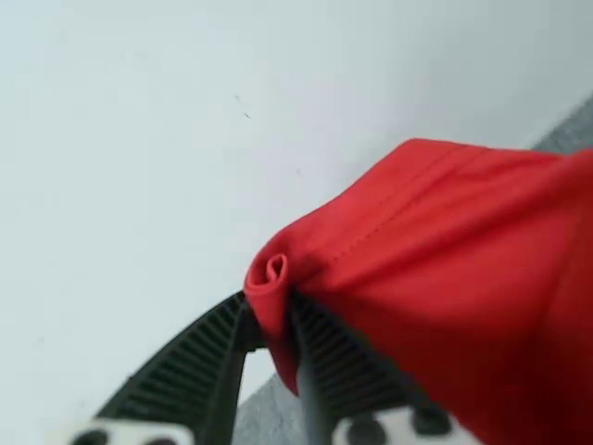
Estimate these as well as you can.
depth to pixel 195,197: 28.5 centimetres.
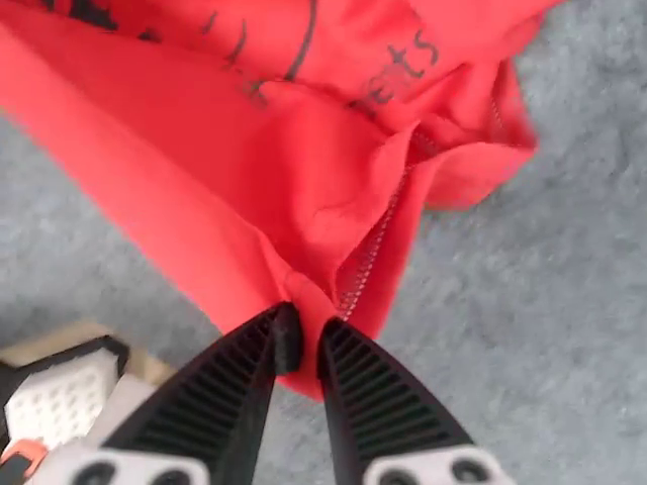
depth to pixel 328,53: 18.6 centimetres.
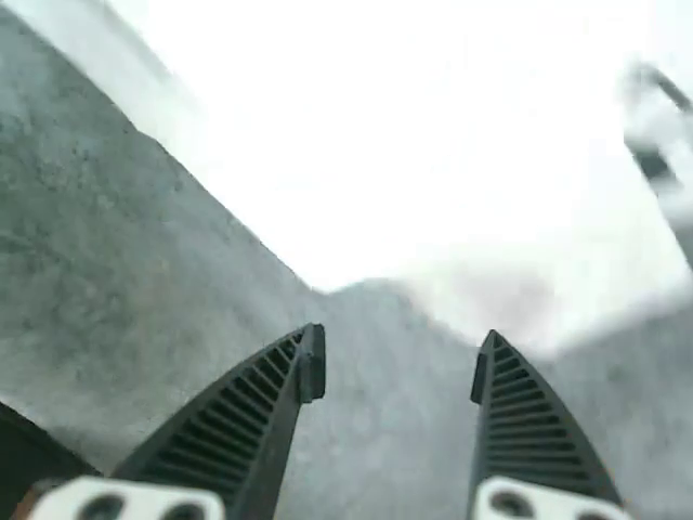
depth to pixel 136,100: 15.9 centimetres.
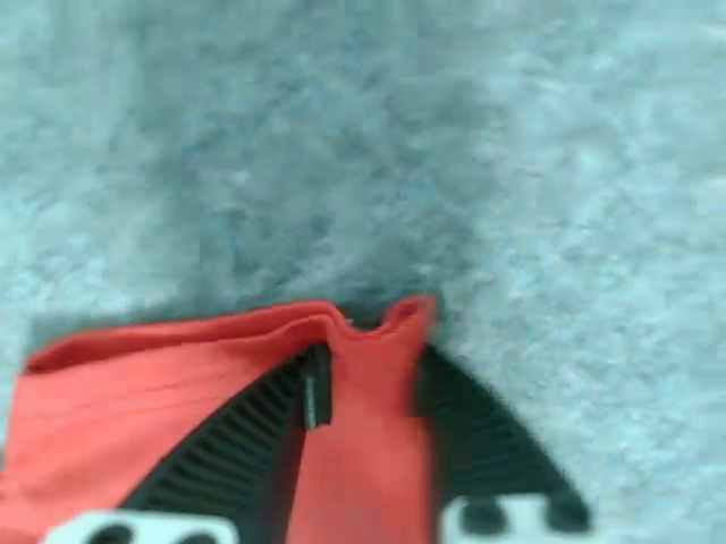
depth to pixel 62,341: 11.5 centimetres.
